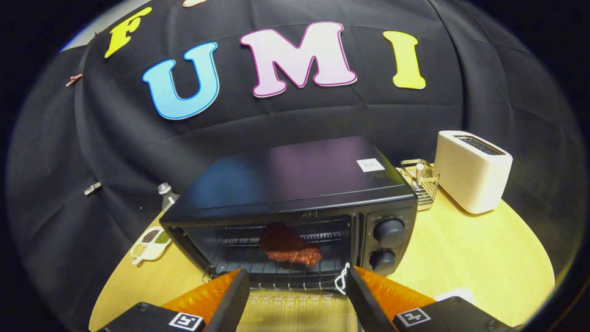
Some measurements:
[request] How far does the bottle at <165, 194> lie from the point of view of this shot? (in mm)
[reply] approx. 363 mm
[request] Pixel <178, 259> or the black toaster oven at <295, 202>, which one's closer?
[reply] the black toaster oven at <295, 202>
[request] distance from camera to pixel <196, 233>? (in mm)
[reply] approx. 269 mm
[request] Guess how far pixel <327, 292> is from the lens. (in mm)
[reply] approx. 250 mm
